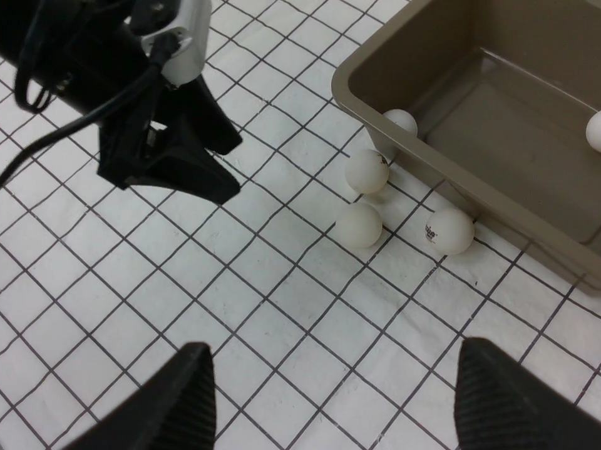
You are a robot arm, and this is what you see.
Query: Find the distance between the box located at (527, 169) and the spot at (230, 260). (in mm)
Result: 246 millimeters
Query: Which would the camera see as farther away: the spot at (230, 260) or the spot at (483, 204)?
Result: The spot at (230, 260)
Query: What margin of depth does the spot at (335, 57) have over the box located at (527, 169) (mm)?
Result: 95 millimeters
